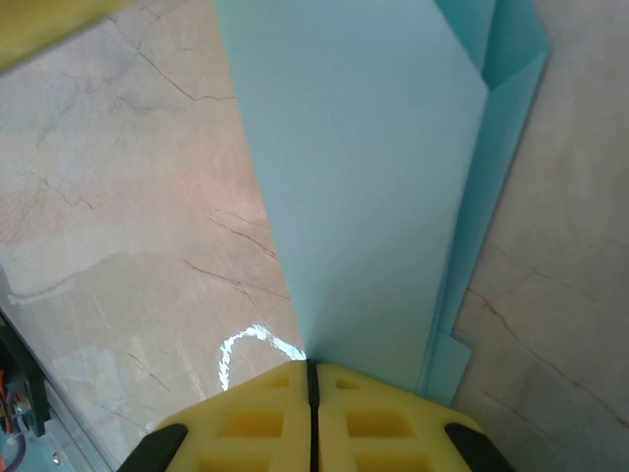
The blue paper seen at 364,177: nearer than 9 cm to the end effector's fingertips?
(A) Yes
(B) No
A
